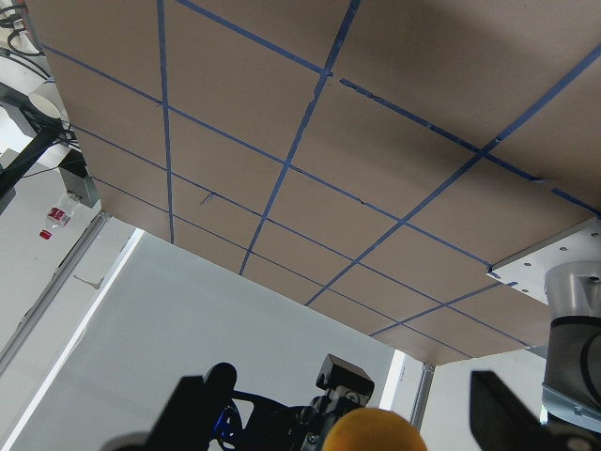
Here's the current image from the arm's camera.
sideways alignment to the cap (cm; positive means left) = -2.4
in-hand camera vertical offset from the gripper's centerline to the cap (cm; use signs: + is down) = 5.0
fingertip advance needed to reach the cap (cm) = 5.2
